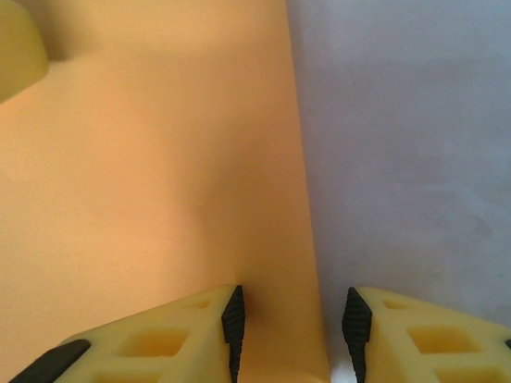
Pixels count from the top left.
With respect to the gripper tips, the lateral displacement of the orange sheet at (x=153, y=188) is 3.7 cm to the left.
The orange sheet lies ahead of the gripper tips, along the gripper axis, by 1.3 cm.
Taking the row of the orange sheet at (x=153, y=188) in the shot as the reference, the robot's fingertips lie below it.
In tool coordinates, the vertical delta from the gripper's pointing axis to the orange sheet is 2.7 cm up.
